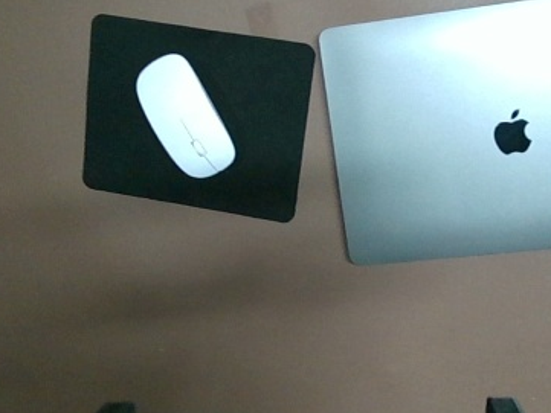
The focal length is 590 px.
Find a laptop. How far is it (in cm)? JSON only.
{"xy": [531, 122], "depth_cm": 49.6}
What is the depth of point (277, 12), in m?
0.510
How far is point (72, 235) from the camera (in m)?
0.575
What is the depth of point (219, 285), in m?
0.566
